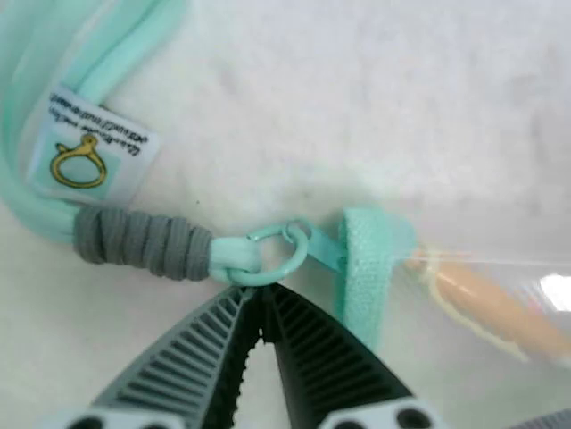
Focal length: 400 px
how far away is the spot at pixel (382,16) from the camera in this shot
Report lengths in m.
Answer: 0.119
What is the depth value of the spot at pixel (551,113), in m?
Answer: 0.129
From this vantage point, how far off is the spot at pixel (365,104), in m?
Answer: 0.129
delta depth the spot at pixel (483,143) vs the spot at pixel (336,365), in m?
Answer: 0.041
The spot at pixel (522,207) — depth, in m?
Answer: 0.141
